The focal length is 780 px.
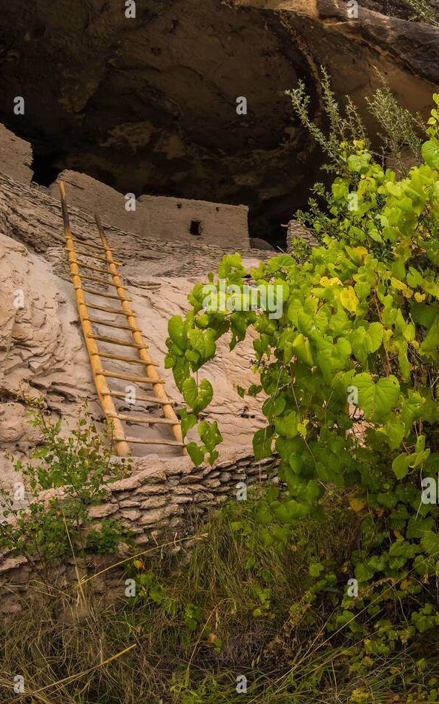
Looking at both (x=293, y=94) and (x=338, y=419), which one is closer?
(x=338, y=419)

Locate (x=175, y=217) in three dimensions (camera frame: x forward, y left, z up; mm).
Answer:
(8611, 486, 1484)

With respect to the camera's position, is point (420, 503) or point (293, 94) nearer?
point (420, 503)

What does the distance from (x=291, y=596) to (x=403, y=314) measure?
1274mm

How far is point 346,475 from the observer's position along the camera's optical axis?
2780 millimetres

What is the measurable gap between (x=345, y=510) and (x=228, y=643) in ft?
2.31

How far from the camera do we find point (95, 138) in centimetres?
947

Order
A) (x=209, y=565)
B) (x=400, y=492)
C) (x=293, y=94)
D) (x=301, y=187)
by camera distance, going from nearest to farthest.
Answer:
(x=400, y=492) → (x=209, y=565) → (x=293, y=94) → (x=301, y=187)

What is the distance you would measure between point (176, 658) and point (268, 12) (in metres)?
6.27

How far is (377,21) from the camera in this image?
710cm

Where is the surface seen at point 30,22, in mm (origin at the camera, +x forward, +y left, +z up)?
(8085, 1965, 3418)

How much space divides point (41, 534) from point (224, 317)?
144cm

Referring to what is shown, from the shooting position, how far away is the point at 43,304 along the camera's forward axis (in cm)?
596

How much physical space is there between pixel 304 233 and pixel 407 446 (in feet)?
19.1

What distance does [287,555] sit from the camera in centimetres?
338

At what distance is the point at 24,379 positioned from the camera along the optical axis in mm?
5387

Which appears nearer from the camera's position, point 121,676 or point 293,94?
point 121,676

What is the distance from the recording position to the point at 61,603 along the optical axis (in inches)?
126

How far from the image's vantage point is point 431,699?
2.78 m

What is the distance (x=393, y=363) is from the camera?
2.89 m

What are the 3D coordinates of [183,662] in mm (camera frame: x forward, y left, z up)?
(2991, 135, -1176)

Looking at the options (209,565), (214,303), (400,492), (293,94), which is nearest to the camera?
(214,303)

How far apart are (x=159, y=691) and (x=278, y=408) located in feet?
3.89
